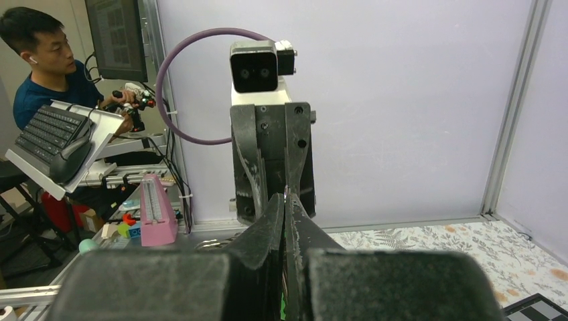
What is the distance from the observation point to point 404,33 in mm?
791

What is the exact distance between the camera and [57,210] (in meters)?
2.12

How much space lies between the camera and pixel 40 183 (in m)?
0.58

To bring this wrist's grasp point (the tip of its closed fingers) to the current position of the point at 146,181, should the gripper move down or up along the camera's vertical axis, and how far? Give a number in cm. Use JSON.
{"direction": "down", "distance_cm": 3.2}

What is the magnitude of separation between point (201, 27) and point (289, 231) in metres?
0.79

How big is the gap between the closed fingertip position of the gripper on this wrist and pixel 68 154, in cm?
58.4

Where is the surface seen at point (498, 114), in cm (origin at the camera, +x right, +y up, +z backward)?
(65.8, 15.3, -89.0)

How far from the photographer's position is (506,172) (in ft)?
3.05

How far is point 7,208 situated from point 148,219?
178.2 centimetres

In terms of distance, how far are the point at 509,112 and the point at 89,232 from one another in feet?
8.54

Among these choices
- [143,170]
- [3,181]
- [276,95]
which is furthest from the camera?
[3,181]

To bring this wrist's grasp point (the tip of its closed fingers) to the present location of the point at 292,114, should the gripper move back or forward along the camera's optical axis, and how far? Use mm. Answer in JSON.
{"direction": "forward", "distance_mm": 97}

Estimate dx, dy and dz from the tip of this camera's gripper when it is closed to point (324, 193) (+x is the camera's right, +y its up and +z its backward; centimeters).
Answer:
(12.5, -8.0, -80.3)

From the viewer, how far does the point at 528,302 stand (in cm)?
59.8

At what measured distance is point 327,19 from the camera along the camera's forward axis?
0.77m

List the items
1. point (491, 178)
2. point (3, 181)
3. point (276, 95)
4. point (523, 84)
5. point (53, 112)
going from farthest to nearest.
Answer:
point (3, 181) → point (491, 178) → point (523, 84) → point (53, 112) → point (276, 95)

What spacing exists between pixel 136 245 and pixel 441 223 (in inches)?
36.69

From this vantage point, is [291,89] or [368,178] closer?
[291,89]

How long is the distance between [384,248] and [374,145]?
1.017 feet

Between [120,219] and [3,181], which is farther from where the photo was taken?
[3,181]

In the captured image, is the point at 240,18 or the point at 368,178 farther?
the point at 368,178

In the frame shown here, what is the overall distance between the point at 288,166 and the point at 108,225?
35.40 inches

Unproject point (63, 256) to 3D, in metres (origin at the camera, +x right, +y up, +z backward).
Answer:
(-1.581, -0.659, -2.032)

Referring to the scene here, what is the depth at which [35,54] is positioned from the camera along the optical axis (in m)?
1.13

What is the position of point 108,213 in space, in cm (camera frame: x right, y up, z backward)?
(-87.0, -24.4, -140.5)

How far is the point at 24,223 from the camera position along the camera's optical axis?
2.03m

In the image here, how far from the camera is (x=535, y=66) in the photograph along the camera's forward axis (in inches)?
31.61
